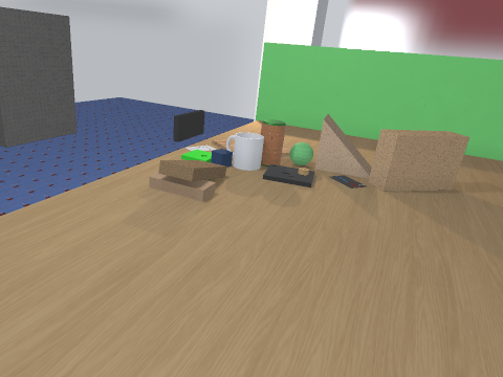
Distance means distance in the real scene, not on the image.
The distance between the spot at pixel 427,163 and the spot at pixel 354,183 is 6.9 inches.
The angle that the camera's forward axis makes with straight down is 69°.
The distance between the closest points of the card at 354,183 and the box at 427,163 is 0.9 inches.
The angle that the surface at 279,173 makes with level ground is 2°.
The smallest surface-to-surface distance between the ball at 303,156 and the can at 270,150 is 1.0 inches.
